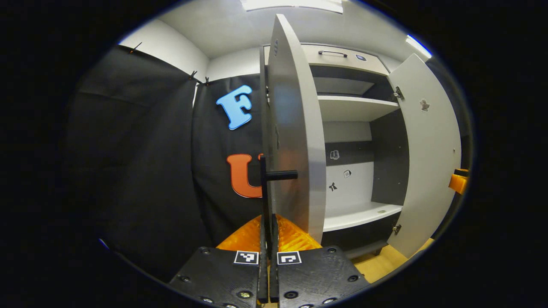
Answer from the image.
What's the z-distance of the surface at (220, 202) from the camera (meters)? It's roughly 0.788m from the lens.
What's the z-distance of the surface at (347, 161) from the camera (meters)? It's roughly 0.595m from the lens.
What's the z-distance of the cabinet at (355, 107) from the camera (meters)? It's roughly 0.369m from the lens.
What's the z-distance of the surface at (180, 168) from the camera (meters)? It's roughly 0.641m from the lens.
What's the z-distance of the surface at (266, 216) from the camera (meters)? It's roughly 0.120m from the lens.
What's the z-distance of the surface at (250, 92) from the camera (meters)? It's roughly 0.847m from the lens.
